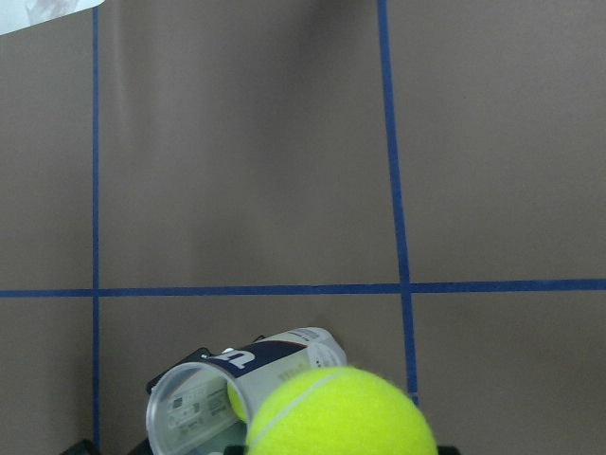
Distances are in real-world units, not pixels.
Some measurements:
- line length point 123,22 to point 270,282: 413 millimetres.
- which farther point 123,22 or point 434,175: Point 123,22.
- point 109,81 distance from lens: 598 millimetres.
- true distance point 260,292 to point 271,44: 291 millimetres.
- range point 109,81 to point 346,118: 345 millimetres.
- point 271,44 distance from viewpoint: 515 millimetres.
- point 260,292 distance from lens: 497 millimetres.
